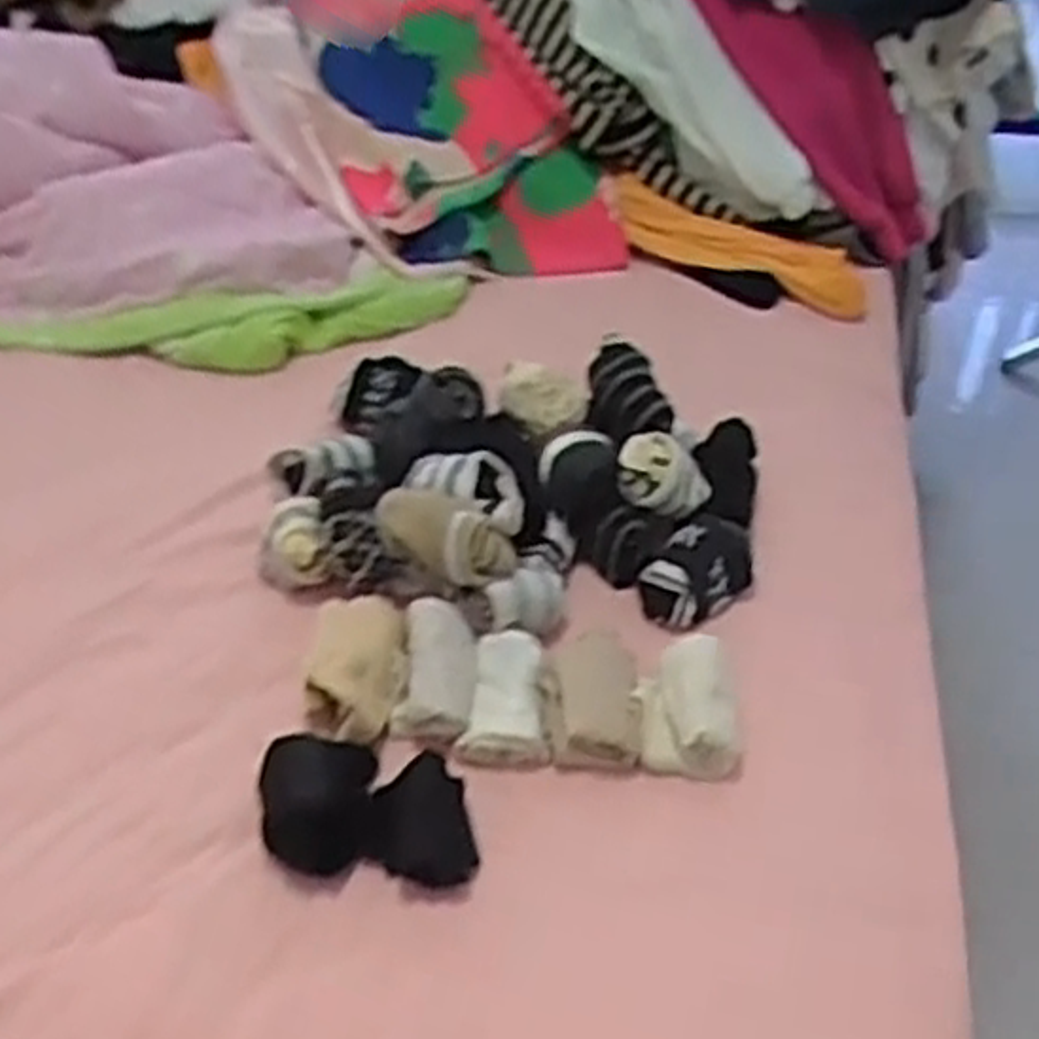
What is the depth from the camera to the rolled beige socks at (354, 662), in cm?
94.8
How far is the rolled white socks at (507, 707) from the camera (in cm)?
93.5
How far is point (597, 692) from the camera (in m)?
0.890
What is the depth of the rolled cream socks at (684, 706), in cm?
91.4
